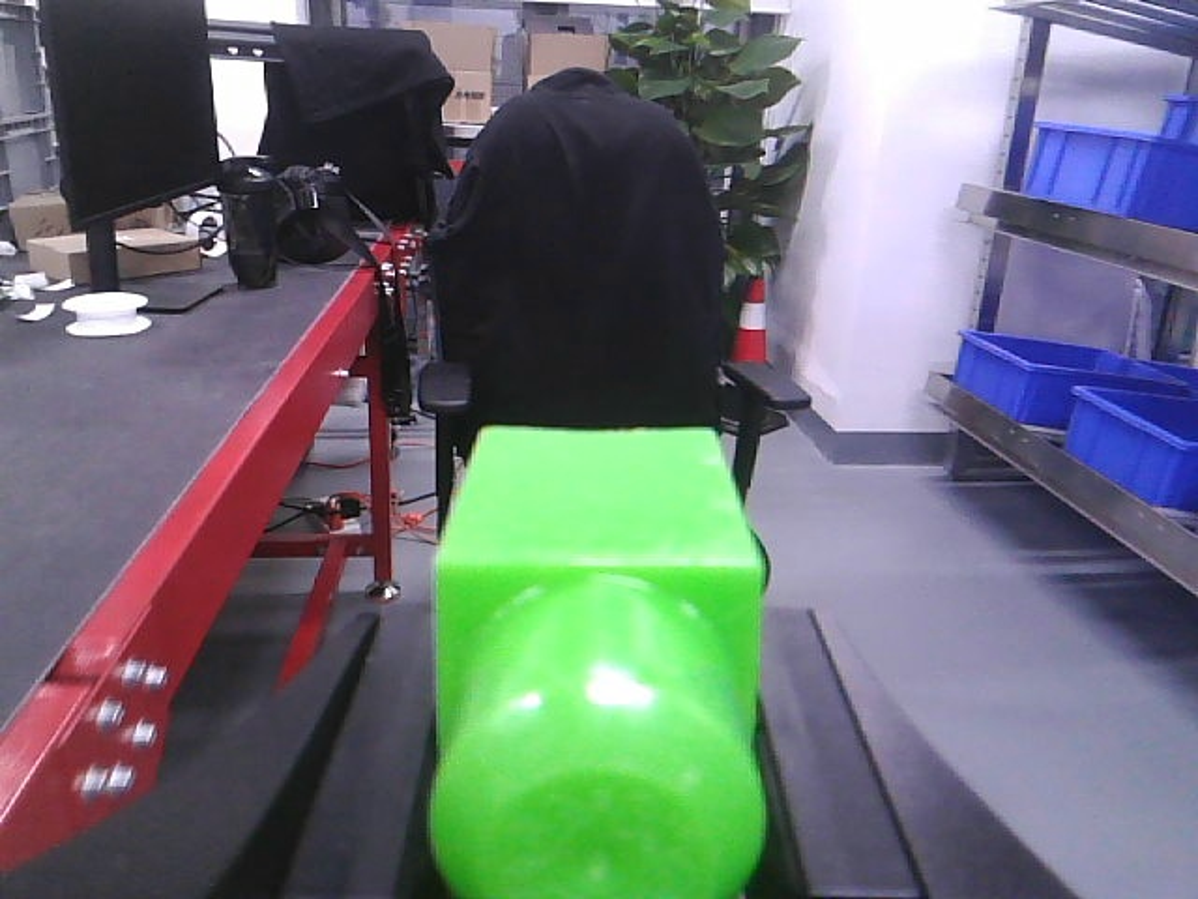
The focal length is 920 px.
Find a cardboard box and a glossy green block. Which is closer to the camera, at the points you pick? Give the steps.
Cardboard box: at (555, 51), depth ≈ 285.8 cm
Glossy green block: at (601, 562), depth ≈ 8.8 cm
Comparison: 8.8 < 285.8
Answer: glossy green block
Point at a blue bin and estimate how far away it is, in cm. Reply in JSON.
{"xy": [1137, 439], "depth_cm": 193.0}
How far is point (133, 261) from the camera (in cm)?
155.7
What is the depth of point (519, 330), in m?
1.720
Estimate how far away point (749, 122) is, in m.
2.879
